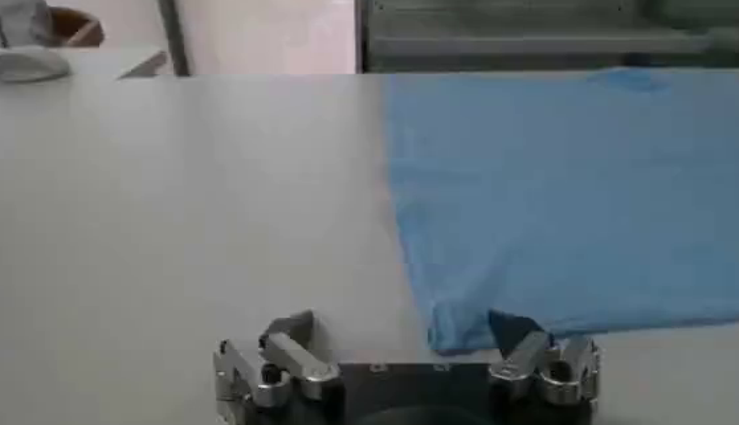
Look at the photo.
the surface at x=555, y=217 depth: 310 millimetres
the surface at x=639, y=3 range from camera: 1420 millimetres
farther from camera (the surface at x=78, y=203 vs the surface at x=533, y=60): the surface at x=533, y=60
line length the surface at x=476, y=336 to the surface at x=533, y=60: 1474 millimetres
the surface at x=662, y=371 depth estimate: 204 millimetres
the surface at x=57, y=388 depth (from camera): 200 millimetres
